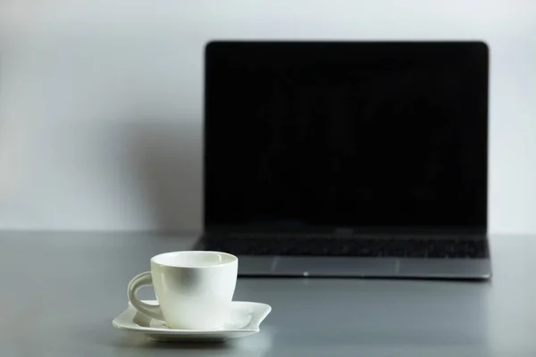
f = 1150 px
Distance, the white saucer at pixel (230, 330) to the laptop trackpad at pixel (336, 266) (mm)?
314 mm
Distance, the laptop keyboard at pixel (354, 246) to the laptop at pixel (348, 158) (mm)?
130 mm
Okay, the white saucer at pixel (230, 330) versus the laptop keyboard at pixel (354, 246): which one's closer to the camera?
The white saucer
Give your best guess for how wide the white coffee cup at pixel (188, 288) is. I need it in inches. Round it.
3 in
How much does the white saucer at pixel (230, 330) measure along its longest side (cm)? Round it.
11 cm
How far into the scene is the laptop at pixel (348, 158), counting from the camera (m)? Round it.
1.33 m
